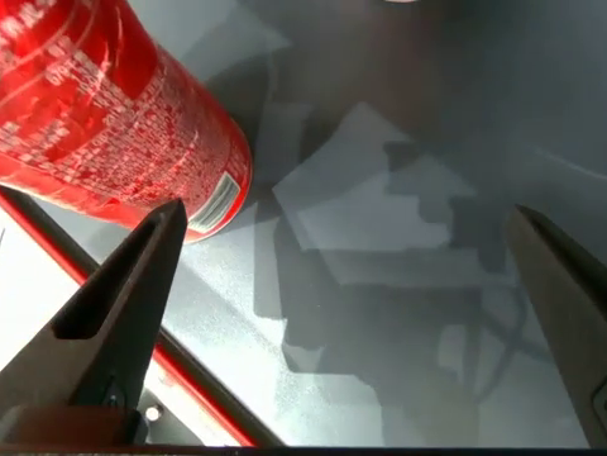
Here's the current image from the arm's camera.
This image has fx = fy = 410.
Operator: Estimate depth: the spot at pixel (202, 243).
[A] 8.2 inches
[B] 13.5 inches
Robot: A
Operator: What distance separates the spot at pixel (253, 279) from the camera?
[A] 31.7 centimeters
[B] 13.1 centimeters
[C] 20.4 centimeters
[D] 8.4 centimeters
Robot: C
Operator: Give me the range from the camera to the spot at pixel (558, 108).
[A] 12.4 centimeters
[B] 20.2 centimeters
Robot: B
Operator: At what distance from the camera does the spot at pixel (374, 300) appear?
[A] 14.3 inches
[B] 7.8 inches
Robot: B
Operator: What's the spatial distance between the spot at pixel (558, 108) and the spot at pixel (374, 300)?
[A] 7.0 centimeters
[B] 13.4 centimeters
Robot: B
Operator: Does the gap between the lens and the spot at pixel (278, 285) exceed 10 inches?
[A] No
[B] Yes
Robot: A
